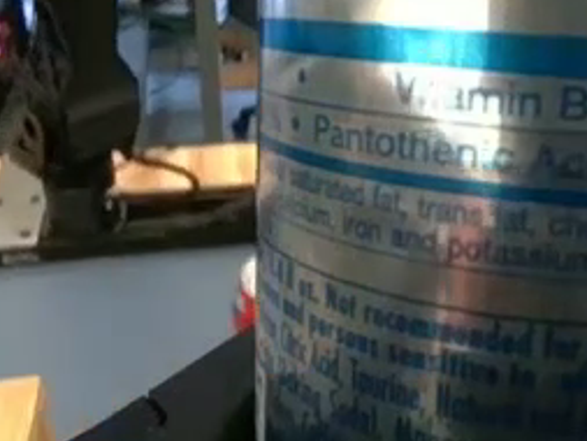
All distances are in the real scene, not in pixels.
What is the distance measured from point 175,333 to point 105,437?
531mm

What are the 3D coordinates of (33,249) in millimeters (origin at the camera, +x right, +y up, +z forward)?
(-211, -24, 665)

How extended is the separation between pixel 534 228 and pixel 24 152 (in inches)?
23.72

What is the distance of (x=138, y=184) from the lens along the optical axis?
0.716 meters

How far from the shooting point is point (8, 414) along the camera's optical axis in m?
0.290

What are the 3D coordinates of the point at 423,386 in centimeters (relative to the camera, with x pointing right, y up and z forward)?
(1.1, -1.3, 6.0)

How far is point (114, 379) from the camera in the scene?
0.551 metres

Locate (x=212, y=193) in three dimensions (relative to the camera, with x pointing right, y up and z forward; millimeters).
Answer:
(-72, 25, 719)

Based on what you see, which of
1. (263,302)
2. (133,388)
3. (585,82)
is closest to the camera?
(585,82)

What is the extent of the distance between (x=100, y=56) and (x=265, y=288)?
529 millimetres

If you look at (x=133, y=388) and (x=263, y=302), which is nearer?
(x=263, y=302)

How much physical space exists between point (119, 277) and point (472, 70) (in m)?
0.625

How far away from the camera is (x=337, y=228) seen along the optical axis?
6.3cm

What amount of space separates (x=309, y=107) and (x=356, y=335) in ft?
0.064

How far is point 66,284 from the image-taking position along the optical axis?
64.9 centimetres

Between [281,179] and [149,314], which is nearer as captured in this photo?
[281,179]

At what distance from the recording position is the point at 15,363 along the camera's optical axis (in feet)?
1.865

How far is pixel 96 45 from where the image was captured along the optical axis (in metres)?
0.561

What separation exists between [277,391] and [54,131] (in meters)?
0.550

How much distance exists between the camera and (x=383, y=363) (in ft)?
0.201

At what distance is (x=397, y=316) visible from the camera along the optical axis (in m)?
0.060

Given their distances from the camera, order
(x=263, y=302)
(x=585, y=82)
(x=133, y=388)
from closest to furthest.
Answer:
(x=585, y=82), (x=263, y=302), (x=133, y=388)

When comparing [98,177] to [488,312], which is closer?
[488,312]
